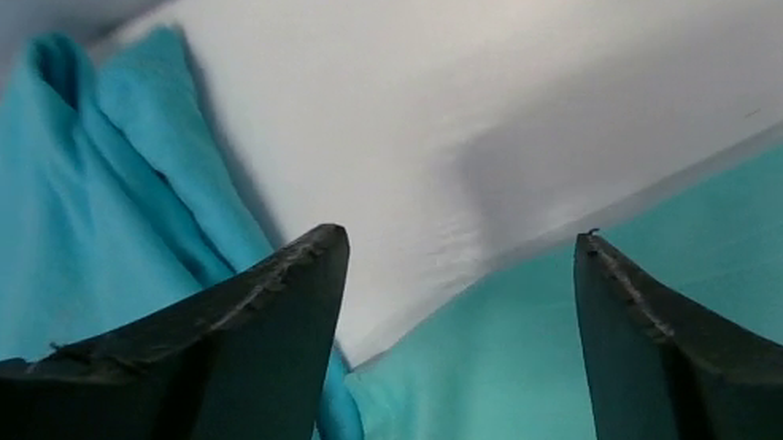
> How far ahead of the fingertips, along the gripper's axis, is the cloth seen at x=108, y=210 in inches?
1.5 inches.
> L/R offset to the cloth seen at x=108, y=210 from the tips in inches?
4.6 inches to the left.
